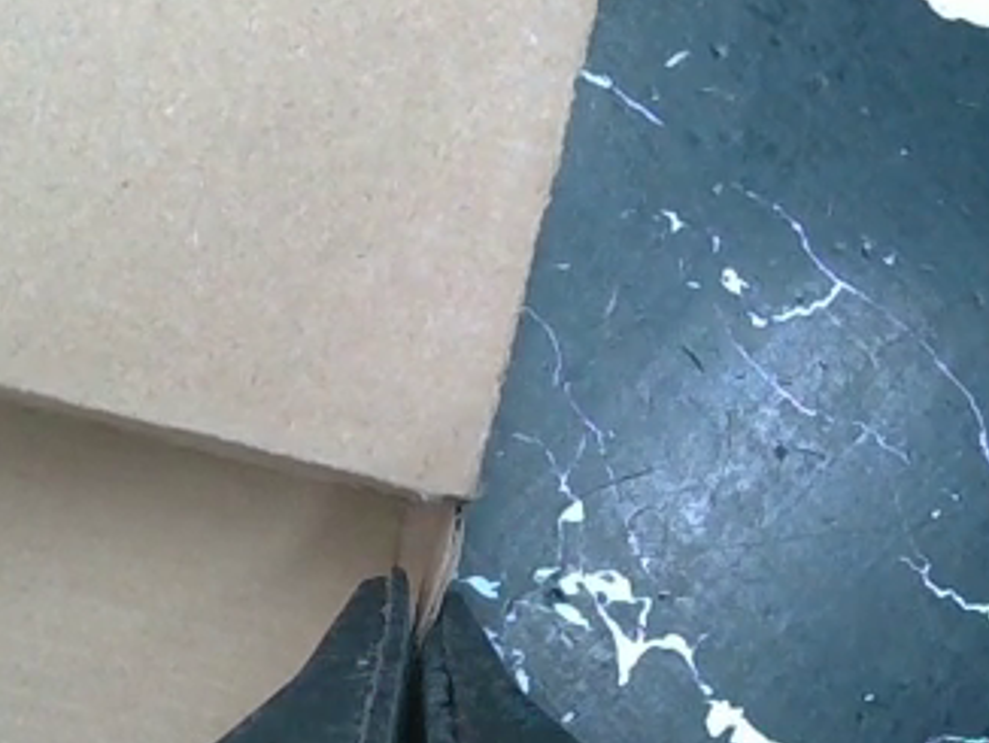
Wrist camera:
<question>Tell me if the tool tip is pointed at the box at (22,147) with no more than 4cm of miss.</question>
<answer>No</answer>
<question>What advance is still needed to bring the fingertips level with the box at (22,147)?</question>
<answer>Roughly 2.1cm.</answer>
